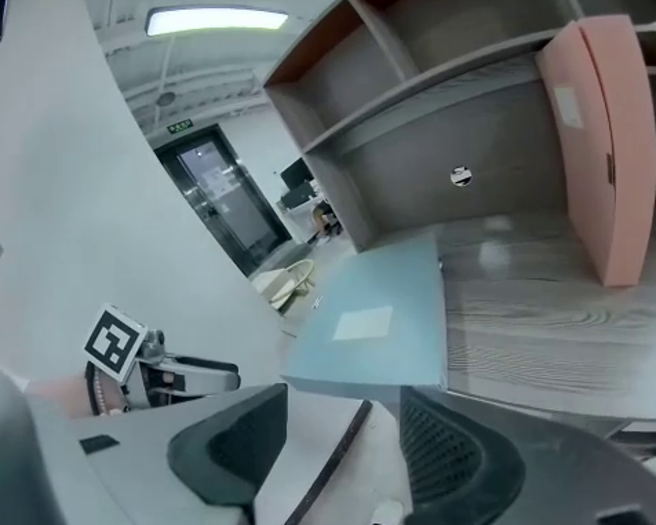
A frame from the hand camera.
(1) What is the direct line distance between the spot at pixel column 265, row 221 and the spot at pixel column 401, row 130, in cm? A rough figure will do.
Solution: My estimate is 323 cm.
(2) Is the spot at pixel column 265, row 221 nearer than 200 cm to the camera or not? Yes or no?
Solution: No.
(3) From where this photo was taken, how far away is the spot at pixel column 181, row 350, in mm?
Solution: Maybe 423 mm.
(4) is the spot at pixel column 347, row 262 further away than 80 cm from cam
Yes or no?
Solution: No.
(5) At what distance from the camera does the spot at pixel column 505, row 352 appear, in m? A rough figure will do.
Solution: That's 0.19 m.
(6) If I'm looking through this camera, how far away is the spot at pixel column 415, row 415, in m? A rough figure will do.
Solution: Somewhere near 0.07 m.
